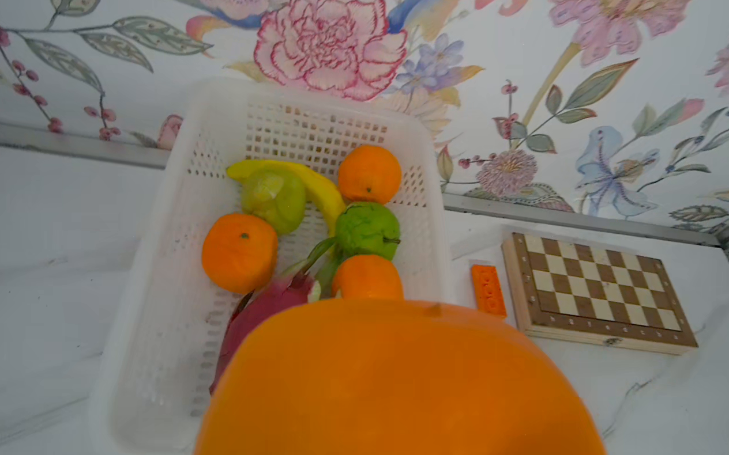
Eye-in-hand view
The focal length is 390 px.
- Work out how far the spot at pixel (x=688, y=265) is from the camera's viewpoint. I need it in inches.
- Depth: 24.0 in.
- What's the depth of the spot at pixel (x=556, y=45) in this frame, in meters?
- Estimated at 0.416 m.
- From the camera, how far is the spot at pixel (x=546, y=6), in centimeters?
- Looks like 38.1 cm.
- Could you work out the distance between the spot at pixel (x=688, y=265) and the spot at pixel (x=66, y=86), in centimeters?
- Looks like 89.1 cm.
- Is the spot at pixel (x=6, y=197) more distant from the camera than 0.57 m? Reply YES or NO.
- NO.
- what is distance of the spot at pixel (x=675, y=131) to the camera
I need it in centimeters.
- 52.0 cm from the camera.
